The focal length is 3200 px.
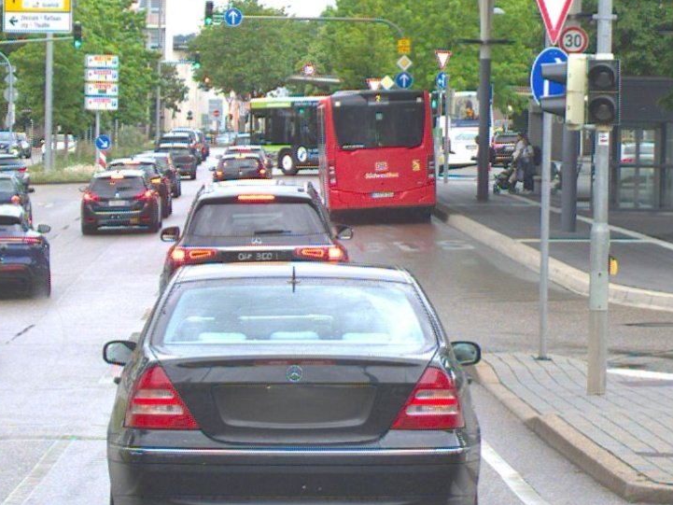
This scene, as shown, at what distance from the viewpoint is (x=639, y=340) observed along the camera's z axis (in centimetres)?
3505

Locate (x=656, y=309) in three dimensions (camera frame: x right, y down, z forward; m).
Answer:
(4.01, 0.71, 40.21)

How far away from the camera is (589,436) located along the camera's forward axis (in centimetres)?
2198

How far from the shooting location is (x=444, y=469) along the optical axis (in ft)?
44.2

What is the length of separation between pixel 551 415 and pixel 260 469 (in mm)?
11640

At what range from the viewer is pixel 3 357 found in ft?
108

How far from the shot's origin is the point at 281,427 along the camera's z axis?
13.5m

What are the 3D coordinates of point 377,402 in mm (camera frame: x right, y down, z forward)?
(172, 629, 13488)

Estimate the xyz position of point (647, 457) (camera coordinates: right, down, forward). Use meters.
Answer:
(1.93, 1.27, 19.90)

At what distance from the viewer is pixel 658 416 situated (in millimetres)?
23235

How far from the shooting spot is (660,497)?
18.1m

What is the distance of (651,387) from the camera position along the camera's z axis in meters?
27.1

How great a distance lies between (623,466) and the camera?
19560 mm

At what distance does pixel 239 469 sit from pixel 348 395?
571mm
